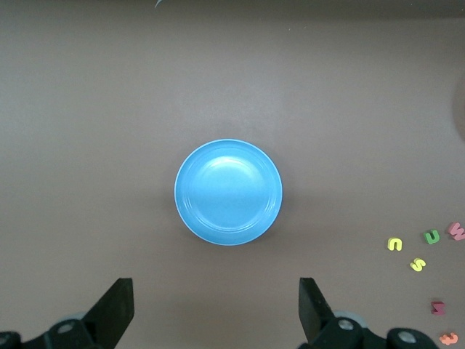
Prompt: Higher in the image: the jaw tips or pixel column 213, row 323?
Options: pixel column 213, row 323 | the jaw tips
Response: the jaw tips

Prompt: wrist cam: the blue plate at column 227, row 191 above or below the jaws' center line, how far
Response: 0.4 cm up.

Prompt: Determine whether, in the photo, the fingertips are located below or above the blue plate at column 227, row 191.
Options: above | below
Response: below

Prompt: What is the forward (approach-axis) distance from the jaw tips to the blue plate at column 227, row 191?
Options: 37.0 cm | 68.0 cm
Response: 37.0 cm

